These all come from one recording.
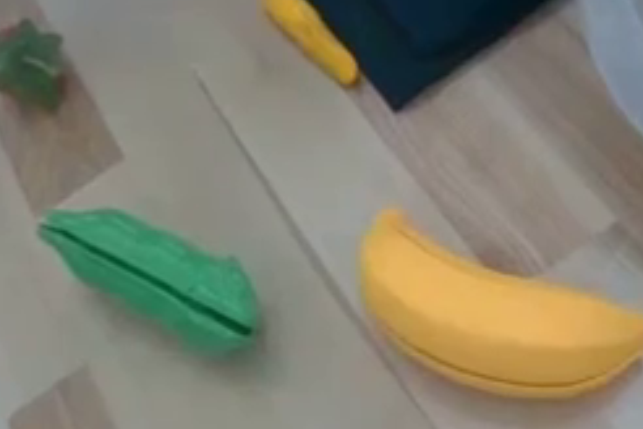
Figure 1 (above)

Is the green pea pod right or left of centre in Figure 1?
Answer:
left
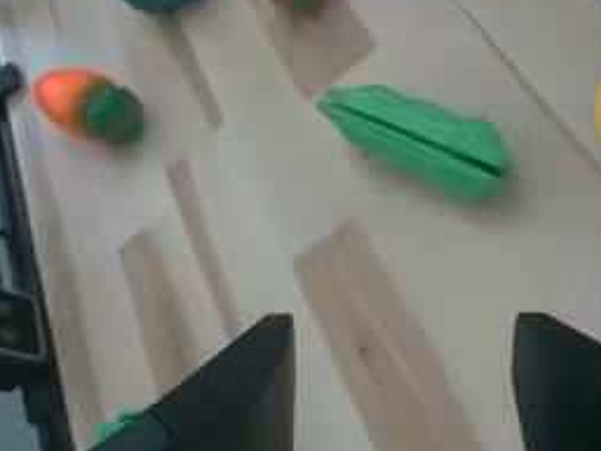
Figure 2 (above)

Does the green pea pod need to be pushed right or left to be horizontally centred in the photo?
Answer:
left
